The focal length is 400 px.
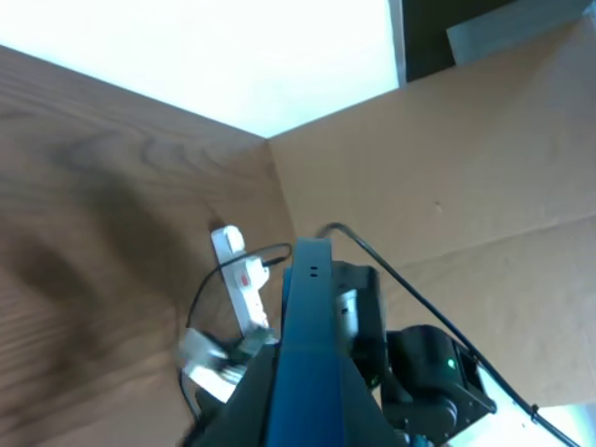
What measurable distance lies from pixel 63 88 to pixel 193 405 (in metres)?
0.386

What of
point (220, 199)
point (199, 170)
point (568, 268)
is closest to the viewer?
point (199, 170)

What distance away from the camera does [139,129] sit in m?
0.544

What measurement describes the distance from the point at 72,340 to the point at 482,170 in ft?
2.802

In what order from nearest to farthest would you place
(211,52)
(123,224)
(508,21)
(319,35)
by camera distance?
1. (123,224)
2. (211,52)
3. (319,35)
4. (508,21)

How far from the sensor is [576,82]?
83.2 cm

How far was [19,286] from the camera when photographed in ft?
1.069

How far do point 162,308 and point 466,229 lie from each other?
0.713m

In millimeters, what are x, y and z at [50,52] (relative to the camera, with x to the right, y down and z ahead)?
(-252, -174, 413)

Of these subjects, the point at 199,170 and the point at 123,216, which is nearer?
the point at 123,216

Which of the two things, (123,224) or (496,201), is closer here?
(123,224)

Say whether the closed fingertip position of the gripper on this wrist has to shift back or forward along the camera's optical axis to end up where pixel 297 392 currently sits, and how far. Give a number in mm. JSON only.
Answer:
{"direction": "back", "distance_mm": 26}

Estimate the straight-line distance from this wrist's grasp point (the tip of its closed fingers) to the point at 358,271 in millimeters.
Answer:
220

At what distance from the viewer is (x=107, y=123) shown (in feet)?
1.599

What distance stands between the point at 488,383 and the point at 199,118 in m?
0.613

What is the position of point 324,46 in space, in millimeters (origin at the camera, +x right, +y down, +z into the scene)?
(41, -268, 609)

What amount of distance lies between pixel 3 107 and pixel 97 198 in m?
0.117

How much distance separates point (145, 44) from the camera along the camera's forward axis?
452mm

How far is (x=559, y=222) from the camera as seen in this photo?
2.834ft

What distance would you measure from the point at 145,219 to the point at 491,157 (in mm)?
750

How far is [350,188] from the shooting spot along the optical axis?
3.281ft

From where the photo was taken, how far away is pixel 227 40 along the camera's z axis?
50.3cm

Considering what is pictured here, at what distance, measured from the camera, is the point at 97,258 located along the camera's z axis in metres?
0.412

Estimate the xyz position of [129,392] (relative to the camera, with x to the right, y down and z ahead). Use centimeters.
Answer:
(-16.6, 16.7, 39.9)

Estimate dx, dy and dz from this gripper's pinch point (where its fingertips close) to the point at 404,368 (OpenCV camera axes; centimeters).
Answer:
(8.0, 7.7, 21.1)

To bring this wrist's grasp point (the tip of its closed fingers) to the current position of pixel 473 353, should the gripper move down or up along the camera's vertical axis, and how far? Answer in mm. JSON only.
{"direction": "down", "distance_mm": 75}

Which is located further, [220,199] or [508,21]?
[508,21]
